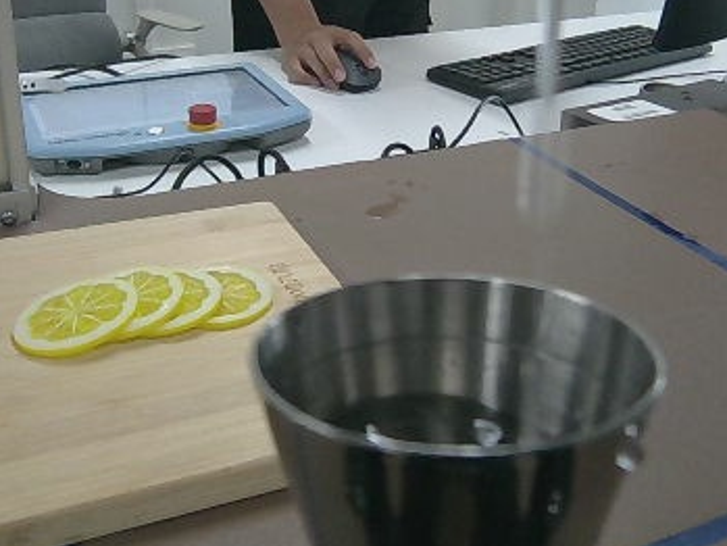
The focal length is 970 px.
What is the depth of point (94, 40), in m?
2.082
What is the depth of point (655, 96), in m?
1.010
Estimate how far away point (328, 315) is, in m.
0.134
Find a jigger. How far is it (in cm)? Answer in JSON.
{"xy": [459, 419], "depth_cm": 14.3}
